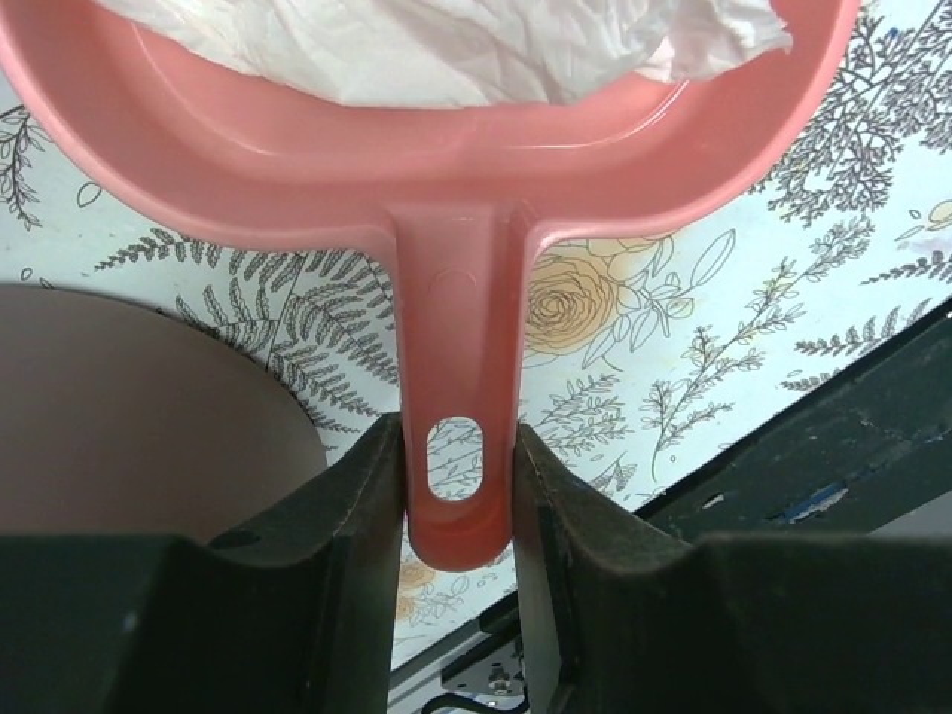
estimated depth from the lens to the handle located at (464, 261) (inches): 4.4
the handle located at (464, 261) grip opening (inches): 1.0
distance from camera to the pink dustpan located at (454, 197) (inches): 4.4
